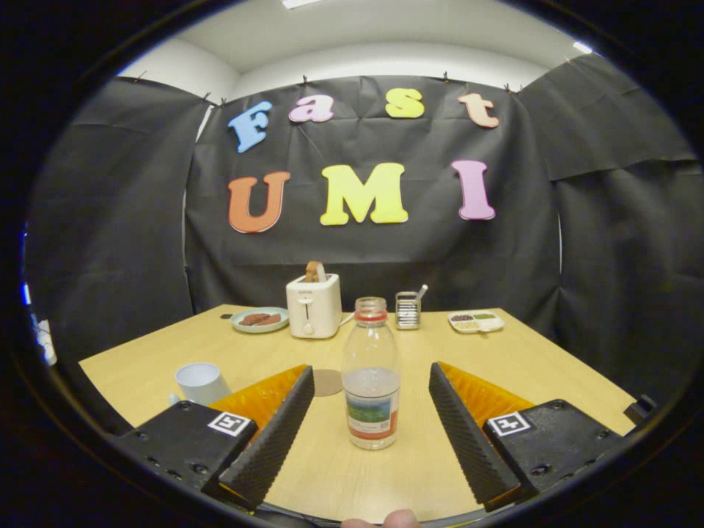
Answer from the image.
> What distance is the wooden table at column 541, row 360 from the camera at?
Its depth is about 13.7 inches.
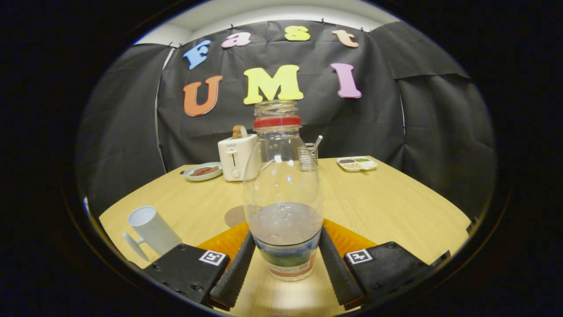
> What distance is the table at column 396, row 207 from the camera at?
Its depth is about 10.2 inches.
